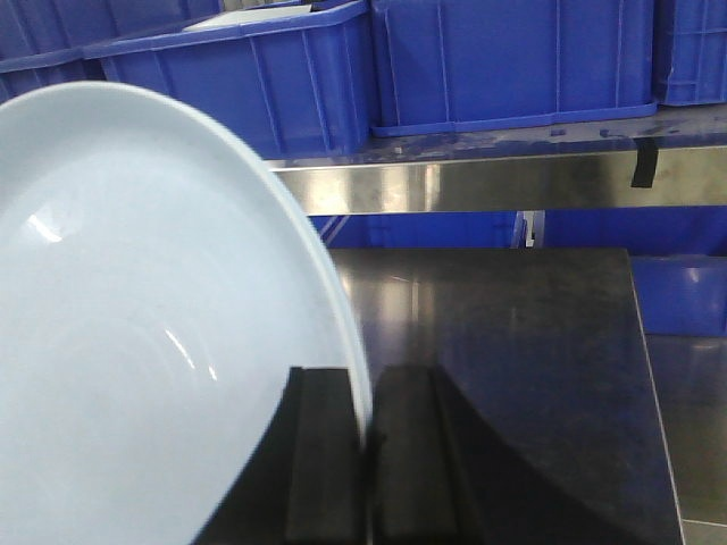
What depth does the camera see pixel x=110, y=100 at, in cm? 14.5 centimetres
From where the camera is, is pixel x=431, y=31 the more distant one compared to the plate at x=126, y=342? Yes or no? yes
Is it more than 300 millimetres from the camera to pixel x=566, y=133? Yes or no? yes
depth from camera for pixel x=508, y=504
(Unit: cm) 7.2 centimetres
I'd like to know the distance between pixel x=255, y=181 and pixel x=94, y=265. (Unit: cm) 6.4 centimetres
